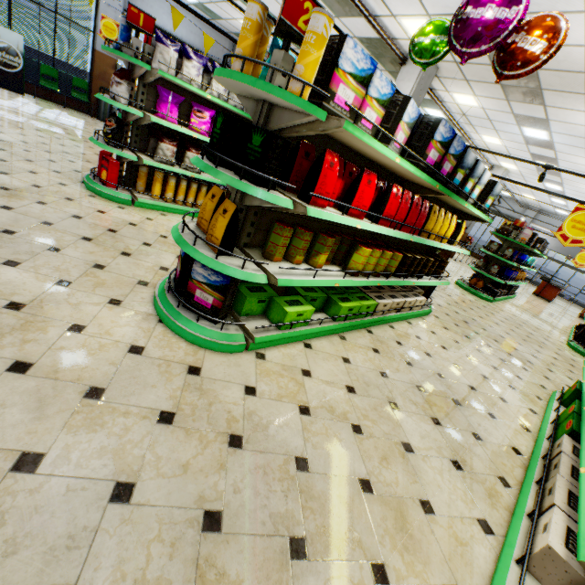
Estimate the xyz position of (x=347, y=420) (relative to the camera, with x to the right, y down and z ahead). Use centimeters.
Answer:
(44, 102, 233)

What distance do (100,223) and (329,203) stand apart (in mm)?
2969

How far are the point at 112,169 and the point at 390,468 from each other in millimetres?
5212

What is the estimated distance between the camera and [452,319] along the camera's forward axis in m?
5.99

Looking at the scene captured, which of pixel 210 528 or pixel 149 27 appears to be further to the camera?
pixel 149 27

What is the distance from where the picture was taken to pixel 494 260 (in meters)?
9.19

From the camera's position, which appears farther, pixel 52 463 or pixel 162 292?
pixel 162 292

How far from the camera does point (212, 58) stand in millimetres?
13039

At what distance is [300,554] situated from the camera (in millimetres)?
1418

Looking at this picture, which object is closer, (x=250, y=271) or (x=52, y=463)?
(x=52, y=463)

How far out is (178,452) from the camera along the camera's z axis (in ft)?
5.30

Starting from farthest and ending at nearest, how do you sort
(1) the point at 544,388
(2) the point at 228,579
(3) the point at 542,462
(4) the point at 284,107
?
(1) the point at 544,388 → (3) the point at 542,462 → (4) the point at 284,107 → (2) the point at 228,579

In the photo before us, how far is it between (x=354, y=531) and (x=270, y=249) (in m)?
2.02

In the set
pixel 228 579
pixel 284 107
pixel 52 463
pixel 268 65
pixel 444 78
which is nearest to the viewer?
pixel 228 579

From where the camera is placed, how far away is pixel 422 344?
4262 millimetres

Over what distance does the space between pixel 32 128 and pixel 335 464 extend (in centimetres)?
895

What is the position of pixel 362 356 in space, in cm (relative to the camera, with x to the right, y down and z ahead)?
(79, 72, 330)

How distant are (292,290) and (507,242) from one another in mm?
8762

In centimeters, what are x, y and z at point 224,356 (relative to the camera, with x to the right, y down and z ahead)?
(-56, 53, 243)

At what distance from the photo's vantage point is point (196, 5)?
1095 centimetres

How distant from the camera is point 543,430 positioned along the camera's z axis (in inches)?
123

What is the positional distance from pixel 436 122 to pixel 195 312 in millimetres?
2761

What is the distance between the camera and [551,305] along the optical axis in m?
15.2
